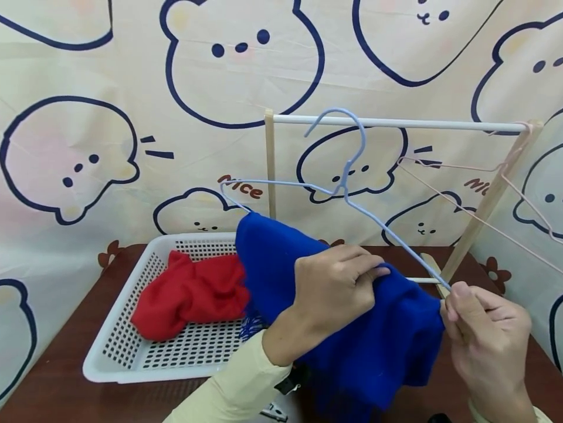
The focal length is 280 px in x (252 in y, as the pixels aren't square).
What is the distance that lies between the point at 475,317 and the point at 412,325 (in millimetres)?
75

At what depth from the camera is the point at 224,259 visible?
2.231 feet

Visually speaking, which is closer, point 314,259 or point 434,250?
point 314,259

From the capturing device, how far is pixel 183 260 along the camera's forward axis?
2.140ft

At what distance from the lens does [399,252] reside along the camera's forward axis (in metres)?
0.82

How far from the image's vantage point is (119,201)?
721mm

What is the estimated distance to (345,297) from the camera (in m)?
0.27

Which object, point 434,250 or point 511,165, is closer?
point 511,165

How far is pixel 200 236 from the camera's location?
2.346ft

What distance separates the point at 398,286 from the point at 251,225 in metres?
0.21

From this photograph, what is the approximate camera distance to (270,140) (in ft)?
1.42

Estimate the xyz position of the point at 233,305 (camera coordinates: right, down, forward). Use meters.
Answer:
(-0.095, 0.211, 0.577)

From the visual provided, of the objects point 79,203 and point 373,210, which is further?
point 373,210

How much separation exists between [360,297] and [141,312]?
1.457 ft

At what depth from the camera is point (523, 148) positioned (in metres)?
0.43

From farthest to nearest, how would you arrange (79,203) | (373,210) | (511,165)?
1. (373,210)
2. (79,203)
3. (511,165)

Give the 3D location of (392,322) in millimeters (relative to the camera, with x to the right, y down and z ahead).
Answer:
(127, 141, 310)

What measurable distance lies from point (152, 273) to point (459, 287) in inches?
23.55

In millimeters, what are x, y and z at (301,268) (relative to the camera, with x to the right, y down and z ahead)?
(22, 71, 313)

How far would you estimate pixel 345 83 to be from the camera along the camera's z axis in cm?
50.5

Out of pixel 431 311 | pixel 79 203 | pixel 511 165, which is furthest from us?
pixel 79 203

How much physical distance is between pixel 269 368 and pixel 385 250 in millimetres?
625

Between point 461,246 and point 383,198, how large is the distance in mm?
223
